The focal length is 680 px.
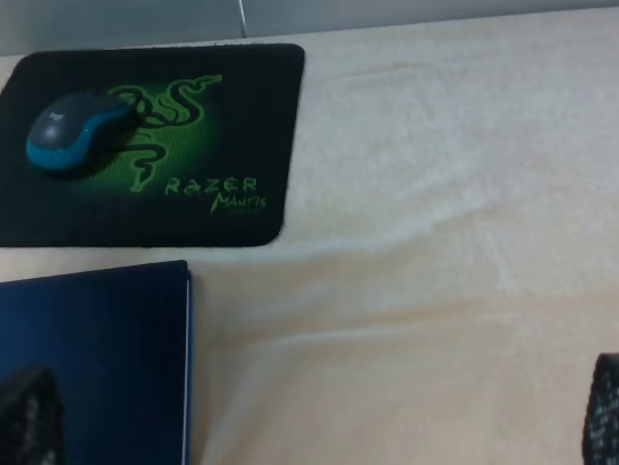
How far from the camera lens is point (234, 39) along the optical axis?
692 millimetres

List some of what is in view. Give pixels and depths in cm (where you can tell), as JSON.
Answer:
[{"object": "navy notebook", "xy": [60, 382]}, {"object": "teal-and-grey mouse", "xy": [76, 132], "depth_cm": 54.9}]

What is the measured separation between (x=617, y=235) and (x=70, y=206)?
0.399 m

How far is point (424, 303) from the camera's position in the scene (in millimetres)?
444

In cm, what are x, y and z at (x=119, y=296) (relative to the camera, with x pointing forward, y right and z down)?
(44.7, -12.5, 4.2)

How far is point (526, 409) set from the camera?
38.7 cm

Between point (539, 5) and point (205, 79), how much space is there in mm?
328

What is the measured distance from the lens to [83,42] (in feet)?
2.277

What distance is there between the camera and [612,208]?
48.8 centimetres

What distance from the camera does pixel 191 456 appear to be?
0.381 meters

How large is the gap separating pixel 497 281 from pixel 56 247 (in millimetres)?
316

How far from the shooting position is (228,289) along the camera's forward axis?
46.5cm

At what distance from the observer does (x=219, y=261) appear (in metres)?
0.484

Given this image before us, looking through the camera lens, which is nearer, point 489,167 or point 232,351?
point 232,351

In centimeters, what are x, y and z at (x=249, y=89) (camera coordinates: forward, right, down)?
(62.5, -5.4, -13.1)

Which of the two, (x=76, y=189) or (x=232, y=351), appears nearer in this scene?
(x=232, y=351)

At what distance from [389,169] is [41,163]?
278 millimetres
